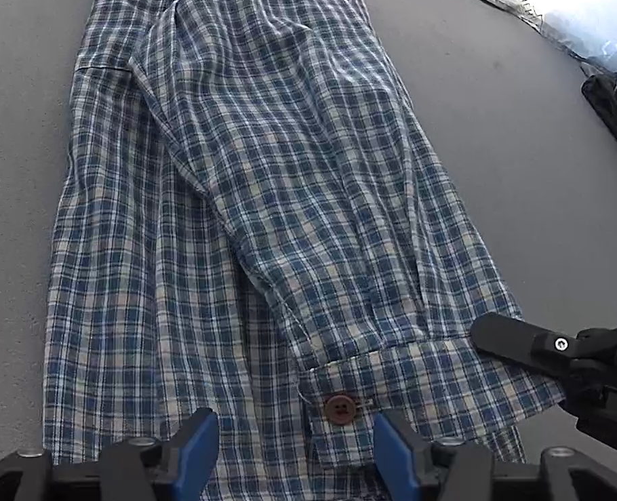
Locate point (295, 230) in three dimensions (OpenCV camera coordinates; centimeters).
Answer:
(-0.6, -0.9, 22.6)

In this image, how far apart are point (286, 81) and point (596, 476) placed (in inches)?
9.91

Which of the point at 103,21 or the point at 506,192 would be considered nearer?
the point at 103,21

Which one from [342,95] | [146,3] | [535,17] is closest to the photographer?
[342,95]

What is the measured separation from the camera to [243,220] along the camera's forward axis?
0.226m

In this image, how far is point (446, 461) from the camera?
0.310 ft

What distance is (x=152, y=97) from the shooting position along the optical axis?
25.2 cm

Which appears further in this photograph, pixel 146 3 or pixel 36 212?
pixel 146 3

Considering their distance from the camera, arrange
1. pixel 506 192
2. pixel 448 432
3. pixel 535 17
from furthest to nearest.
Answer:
pixel 535 17 → pixel 506 192 → pixel 448 432

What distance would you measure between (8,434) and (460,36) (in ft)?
1.955

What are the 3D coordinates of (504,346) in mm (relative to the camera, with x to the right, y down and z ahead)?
(78, 36, 188)

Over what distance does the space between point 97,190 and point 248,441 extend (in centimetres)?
13.4

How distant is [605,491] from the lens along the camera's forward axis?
0.073m

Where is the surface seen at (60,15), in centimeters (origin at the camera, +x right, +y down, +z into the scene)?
(-17.0, -16.9, 29.7)

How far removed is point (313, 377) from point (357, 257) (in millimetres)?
56

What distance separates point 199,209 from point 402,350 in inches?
4.75

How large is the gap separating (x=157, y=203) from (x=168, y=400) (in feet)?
0.345

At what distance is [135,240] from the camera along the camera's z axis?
0.735 ft

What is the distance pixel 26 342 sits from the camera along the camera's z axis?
19.5 cm

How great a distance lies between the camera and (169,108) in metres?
0.248

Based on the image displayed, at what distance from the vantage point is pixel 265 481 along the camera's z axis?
19.6 cm

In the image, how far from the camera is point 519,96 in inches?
21.61

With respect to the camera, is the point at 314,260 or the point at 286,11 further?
the point at 286,11
